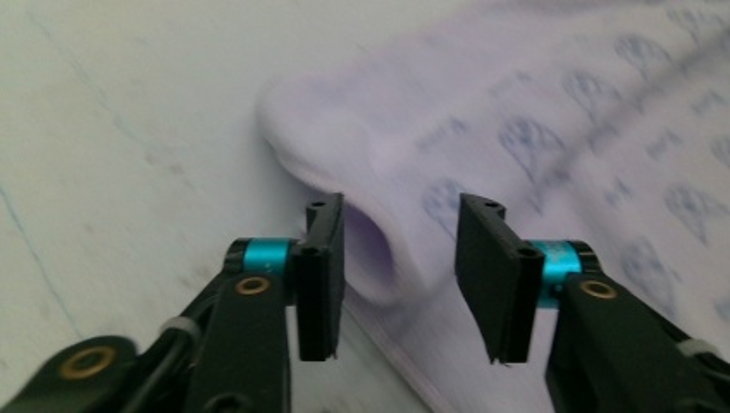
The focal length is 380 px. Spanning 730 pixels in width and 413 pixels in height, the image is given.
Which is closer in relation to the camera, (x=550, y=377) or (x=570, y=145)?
(x=550, y=377)

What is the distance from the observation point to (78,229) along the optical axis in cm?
15.0

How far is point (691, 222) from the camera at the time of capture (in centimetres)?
17.4

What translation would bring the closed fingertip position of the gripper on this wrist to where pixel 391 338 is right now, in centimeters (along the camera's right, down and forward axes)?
(0.0, 4.1, 2.4)

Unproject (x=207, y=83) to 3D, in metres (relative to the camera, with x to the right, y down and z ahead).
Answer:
(-0.084, -0.066, 0.199)

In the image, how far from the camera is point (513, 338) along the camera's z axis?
7.7cm

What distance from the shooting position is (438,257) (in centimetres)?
14.8

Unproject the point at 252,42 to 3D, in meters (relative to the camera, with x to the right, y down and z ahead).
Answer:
(-0.067, -0.097, 0.220)

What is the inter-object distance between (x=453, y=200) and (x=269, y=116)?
9.7 cm

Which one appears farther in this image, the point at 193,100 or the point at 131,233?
the point at 193,100

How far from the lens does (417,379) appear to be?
130 mm

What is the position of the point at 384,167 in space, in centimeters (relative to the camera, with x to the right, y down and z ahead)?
(0.9, -1.8, 17.3)

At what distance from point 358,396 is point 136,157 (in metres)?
0.142

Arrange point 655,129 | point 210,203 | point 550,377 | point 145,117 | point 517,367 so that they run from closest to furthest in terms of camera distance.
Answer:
point 550,377 < point 517,367 < point 210,203 < point 145,117 < point 655,129

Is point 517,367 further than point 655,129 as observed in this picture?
No

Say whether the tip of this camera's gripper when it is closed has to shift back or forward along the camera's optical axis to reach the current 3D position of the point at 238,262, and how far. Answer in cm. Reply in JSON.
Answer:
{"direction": "back", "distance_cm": 3.3}

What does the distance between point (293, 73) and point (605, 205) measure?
173 mm

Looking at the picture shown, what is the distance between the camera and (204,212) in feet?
0.520

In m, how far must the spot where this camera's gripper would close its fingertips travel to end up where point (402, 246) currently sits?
0.028

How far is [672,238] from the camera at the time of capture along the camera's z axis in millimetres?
168

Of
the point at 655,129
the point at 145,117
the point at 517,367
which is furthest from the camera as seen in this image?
the point at 655,129

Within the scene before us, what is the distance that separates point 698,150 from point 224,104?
0.827 feet

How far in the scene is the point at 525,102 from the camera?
0.679 ft

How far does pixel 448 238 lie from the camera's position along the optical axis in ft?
0.514

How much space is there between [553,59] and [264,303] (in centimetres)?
23.8

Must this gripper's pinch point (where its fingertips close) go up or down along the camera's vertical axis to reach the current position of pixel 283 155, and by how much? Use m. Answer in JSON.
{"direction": "up", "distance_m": 0.030}
